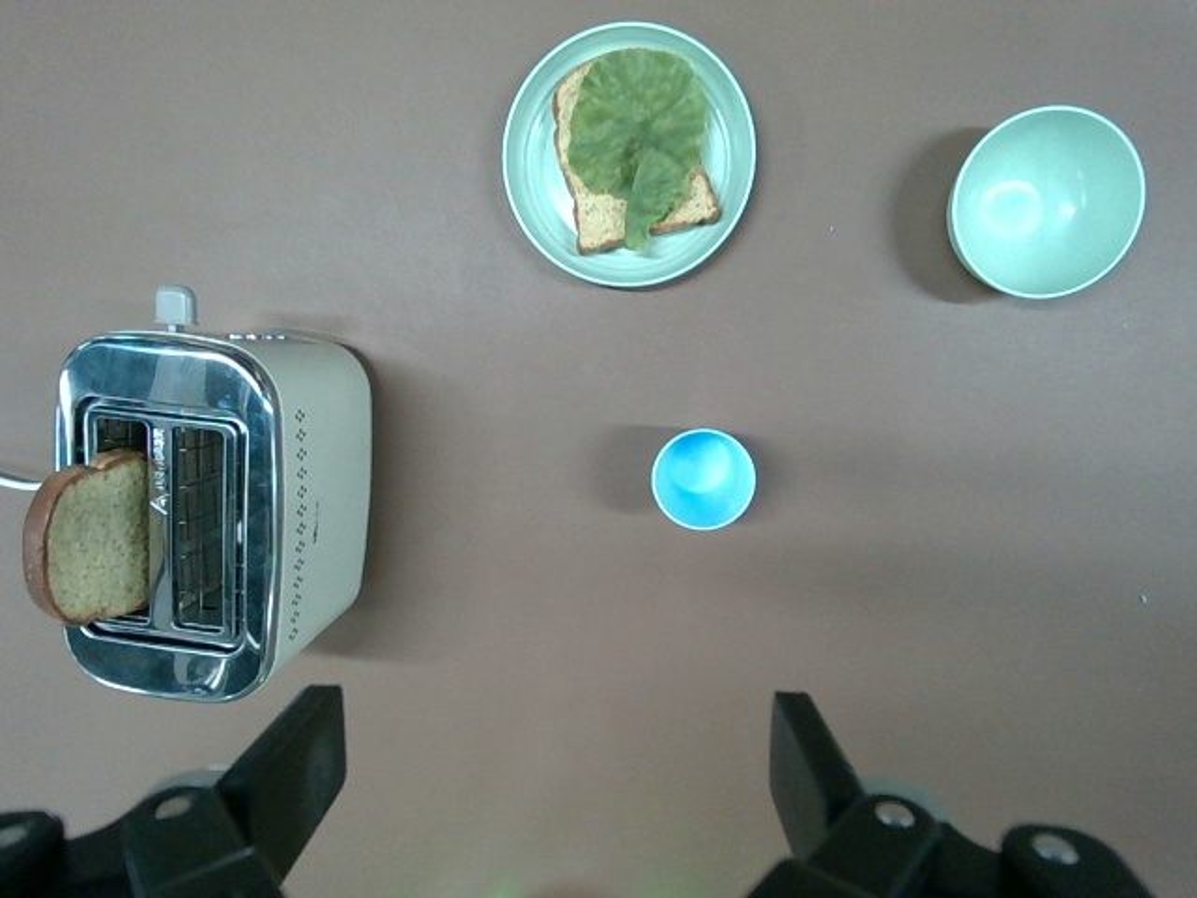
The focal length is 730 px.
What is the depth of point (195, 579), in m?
0.503
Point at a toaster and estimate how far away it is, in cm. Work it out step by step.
Location: (247, 421)
Edges: (214, 335), (214, 700)
Apparent span = 700 - 335 = 365 px
True span ~ 25.2 cm
Depth = focal length * true span / apparent span = 730 * 25.2 / 365 = 50.4 cm
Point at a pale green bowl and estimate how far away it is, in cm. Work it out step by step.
Location: (1050, 195)
Edges: (961, 167), (1133, 236)
Apparent span = sqrt((1133 - 961)**2 + (236 - 167)**2) = 185 px
True span ~ 13.2 cm
Depth = focal length * true span / apparent span = 730 * 13.2 / 185 = 52.1 cm
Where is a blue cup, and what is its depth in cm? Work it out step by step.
Location: (704, 476)
Edges: (651, 479), (754, 479)
Apparent span = 754 - 651 = 103 px
True span ~ 8.6 cm
Depth = focal length * true span / apparent span = 730 * 8.6 / 103 = 61.0 cm
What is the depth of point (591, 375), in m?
0.621
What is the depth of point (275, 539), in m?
0.480
